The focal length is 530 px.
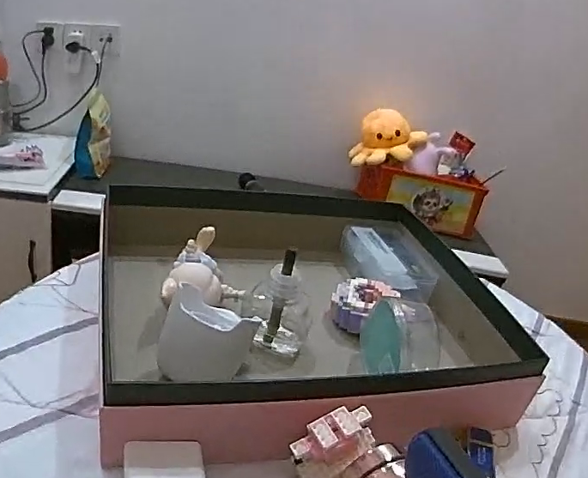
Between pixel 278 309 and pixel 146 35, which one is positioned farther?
pixel 146 35

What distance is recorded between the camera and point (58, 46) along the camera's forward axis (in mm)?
1318

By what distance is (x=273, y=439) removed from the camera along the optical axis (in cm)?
26.4

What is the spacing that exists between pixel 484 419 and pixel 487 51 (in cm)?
140.1

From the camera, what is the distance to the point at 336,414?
0.816 feet

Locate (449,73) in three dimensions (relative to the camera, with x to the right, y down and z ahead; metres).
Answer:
(0.476, -0.488, 1.479)

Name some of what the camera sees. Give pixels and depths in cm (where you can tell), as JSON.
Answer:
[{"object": "white cup", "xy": [199, 346], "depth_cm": 28.5}, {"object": "figurine", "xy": [195, 273]}, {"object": "flat pack", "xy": [388, 251], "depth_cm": 46.1}, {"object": "glass bottle", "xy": [281, 316]}, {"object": "pink box", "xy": [315, 414], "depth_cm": 26.4}, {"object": "clear container", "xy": [401, 337]}]

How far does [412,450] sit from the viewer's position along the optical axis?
0.362 feet

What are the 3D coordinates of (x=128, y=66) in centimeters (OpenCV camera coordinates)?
(-44.7, -49.4, 138.5)

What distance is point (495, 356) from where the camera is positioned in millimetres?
369

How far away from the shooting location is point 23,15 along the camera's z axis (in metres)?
1.27

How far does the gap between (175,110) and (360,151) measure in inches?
20.85

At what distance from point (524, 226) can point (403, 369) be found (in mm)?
1603

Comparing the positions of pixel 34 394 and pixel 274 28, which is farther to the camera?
pixel 274 28

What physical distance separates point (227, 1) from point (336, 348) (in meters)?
1.22

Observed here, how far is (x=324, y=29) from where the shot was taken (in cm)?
139.6

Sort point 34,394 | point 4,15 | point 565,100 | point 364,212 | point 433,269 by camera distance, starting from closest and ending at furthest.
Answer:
point 34,394
point 433,269
point 364,212
point 4,15
point 565,100

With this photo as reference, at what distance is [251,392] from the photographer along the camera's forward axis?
246mm
